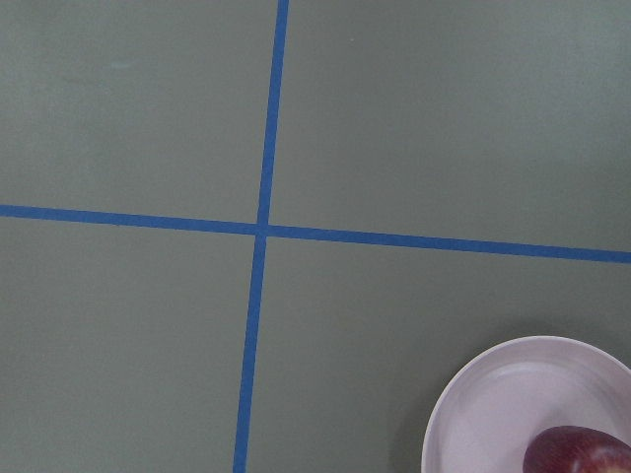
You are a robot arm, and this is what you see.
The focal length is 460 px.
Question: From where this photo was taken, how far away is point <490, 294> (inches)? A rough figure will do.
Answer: 15 in

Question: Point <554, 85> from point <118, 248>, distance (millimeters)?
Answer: 418 mm

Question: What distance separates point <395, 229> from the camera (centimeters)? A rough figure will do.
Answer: 40 cm

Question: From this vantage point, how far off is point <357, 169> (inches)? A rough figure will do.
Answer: 16 in

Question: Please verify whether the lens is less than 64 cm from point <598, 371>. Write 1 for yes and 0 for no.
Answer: 1

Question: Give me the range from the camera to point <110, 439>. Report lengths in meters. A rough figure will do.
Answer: 0.37 m

